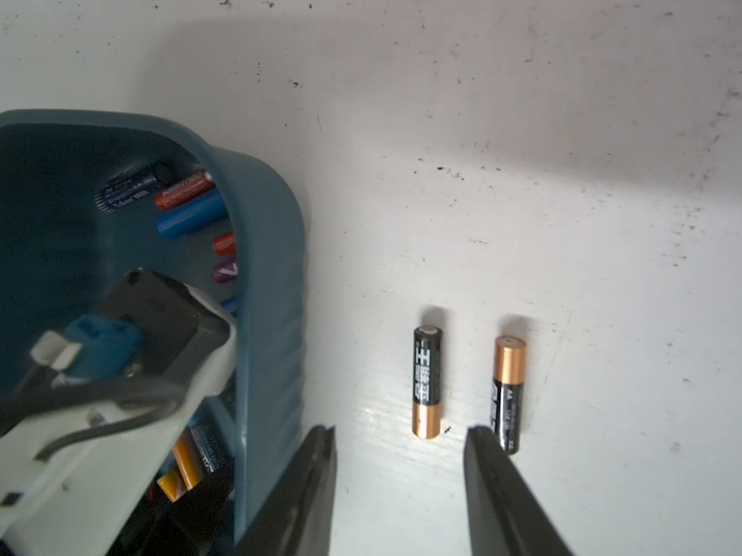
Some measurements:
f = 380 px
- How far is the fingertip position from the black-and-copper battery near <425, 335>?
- About 84 mm.
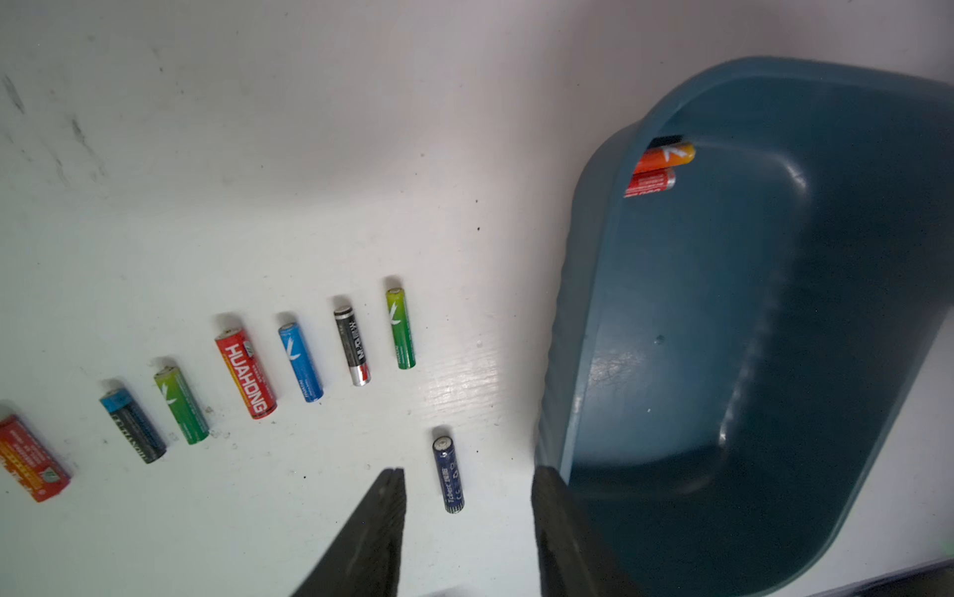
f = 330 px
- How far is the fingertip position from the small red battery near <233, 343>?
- About 150 mm.
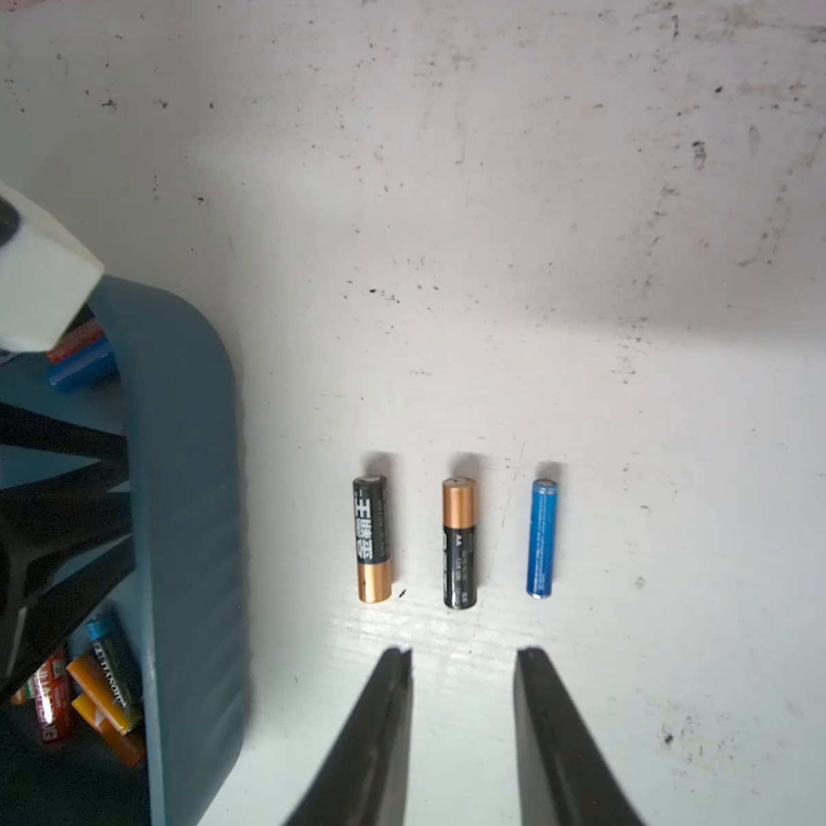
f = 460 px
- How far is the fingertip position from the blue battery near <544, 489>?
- About 93 mm.
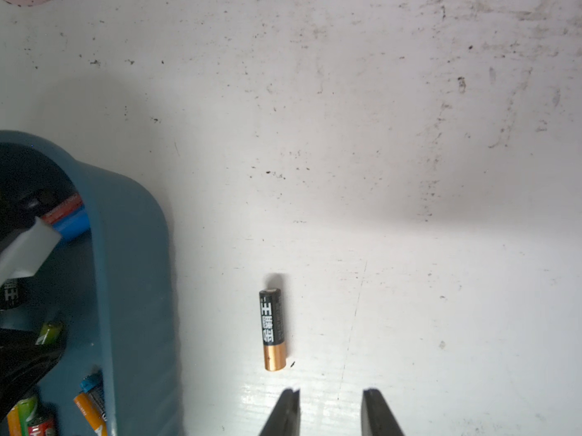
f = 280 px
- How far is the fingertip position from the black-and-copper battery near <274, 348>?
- About 88 mm.
